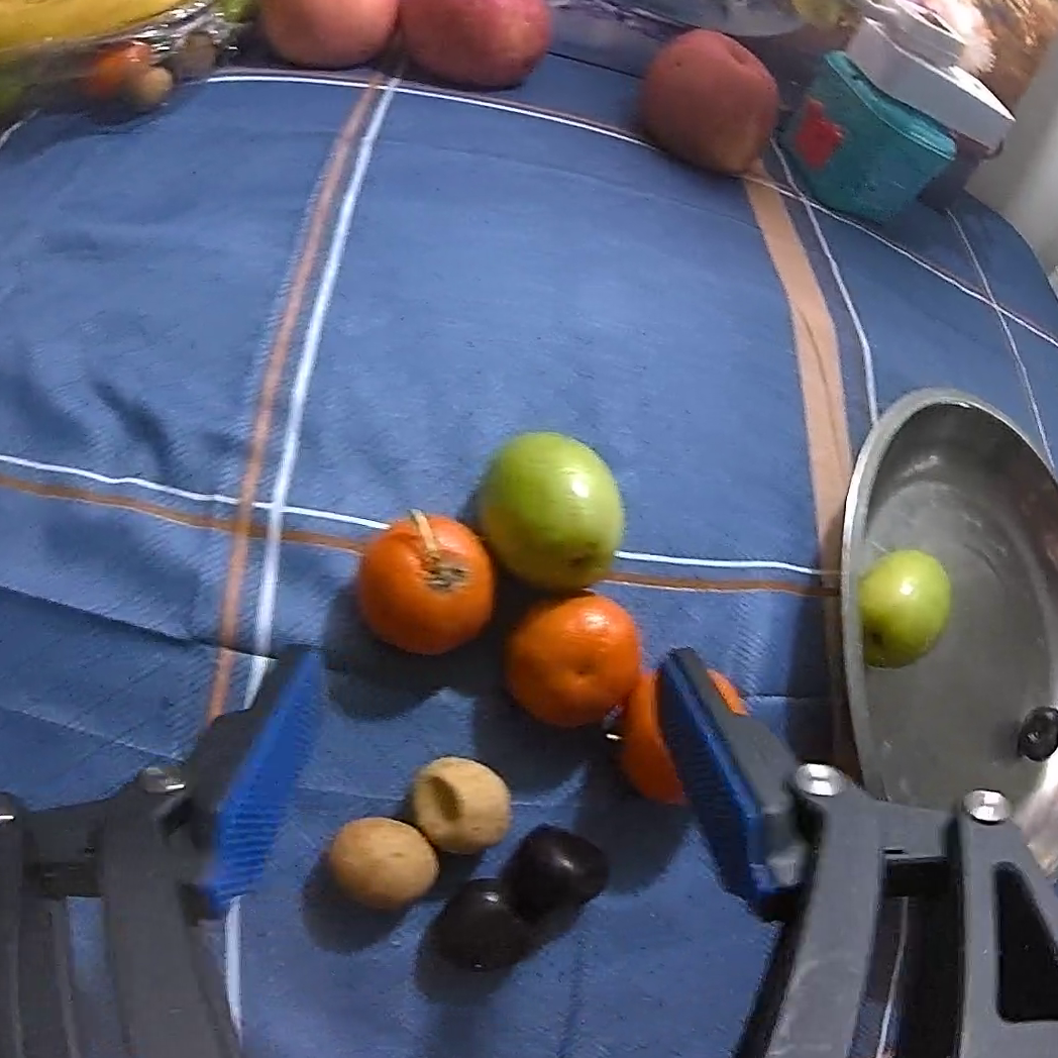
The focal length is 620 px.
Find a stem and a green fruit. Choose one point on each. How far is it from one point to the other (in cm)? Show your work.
Stem: at (426, 536), depth: about 15.2 cm
Green fruit: at (550, 509), depth: about 15.2 cm
Gap in the image plane: about 3.1 cm
Depth gap = 15.2 - 15.2 = 0.0 cm
Total distance = sqrt(gap in the image plane^2 + depth gap^2) = sqrt(3.1^2 + 0.0^2) = 3.1 cm
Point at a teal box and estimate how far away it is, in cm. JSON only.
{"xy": [876, 149], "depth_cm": 25.9}
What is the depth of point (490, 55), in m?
0.25
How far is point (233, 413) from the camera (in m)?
0.18
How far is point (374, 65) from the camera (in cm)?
26.8
